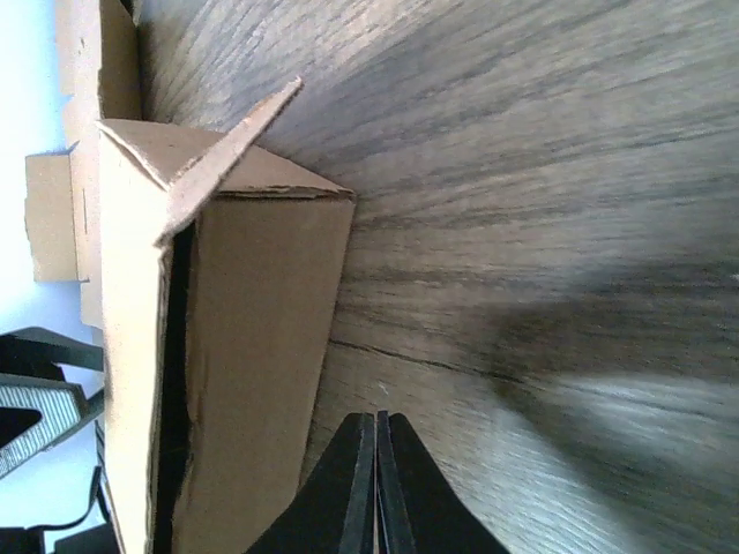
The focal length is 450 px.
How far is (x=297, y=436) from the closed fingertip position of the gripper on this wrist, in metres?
0.070

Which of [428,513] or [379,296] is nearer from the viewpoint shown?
[428,513]

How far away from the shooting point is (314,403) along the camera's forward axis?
0.165m

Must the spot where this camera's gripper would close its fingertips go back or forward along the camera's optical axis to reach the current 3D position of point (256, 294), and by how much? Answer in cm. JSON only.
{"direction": "forward", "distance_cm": 2.1}

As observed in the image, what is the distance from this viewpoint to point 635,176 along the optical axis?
0.077 meters

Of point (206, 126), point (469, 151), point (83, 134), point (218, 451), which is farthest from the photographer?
point (83, 134)

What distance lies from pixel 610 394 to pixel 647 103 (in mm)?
52

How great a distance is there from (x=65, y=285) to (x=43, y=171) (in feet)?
0.534

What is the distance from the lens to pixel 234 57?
202mm

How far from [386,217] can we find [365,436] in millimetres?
66

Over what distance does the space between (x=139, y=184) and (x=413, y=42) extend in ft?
0.270

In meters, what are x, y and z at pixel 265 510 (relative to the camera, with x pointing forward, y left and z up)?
(0.156, 0.036, -0.081)

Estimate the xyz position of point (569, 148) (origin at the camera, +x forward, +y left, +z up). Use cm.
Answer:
(8.6, -3.9, 2.5)

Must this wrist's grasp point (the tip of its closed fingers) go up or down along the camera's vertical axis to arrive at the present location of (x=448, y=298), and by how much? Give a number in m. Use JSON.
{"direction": "up", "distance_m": 0.029}

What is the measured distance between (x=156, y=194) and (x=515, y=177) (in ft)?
0.271

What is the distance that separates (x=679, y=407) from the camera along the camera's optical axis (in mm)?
74

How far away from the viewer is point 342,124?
0.142m

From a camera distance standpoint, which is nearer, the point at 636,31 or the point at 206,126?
the point at 636,31

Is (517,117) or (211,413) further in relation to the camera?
(211,413)

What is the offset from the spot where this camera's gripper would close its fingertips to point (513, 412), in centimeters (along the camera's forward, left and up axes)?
(0.4, -3.1, 0.4)

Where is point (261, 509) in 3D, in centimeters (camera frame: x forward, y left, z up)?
(15.3, 3.6, -8.0)

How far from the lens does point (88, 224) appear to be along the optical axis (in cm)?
55.8

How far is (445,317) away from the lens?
11.3 cm

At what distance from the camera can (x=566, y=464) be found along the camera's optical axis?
9.0 centimetres

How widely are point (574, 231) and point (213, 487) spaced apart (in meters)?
0.117

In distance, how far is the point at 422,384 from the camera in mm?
121

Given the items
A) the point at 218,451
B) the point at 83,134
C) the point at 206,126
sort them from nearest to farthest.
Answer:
the point at 218,451
the point at 206,126
the point at 83,134
